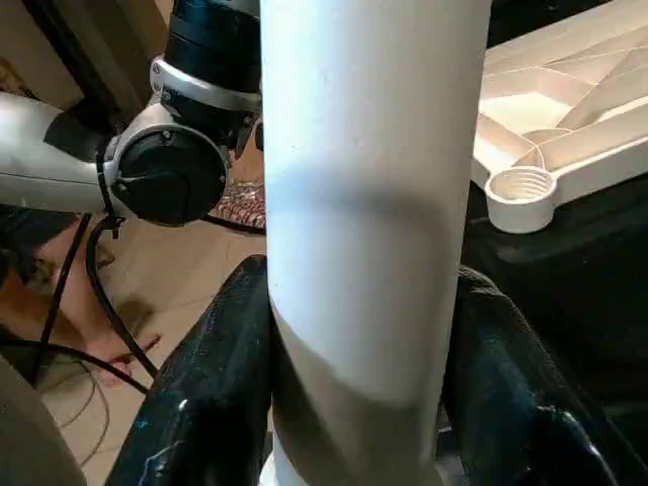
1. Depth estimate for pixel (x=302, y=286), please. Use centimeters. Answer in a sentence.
The distance from the camera to pixel (x=302, y=286) is 7.4 centimeters.
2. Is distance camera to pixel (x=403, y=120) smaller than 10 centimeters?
yep
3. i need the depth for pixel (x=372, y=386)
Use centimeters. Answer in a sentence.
Pixel (x=372, y=386) has a depth from the camera of 7.9 centimeters.
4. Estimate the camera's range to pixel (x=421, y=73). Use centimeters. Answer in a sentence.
Pixel (x=421, y=73) has a depth from the camera of 6.1 centimeters.
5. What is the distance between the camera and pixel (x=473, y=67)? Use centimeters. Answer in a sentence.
Along the camera's viewing axis, pixel (x=473, y=67) is 6.6 centimeters out.
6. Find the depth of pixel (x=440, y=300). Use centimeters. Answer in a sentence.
Seen from the camera, pixel (x=440, y=300) lies at a depth of 7.8 centimeters.
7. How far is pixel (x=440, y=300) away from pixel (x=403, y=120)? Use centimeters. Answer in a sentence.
The distance of pixel (x=440, y=300) from pixel (x=403, y=120) is about 3.5 centimeters.
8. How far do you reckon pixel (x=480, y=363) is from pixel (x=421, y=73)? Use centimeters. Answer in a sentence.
The straight-line distance between pixel (x=480, y=363) and pixel (x=421, y=73) is 5.3 centimeters.
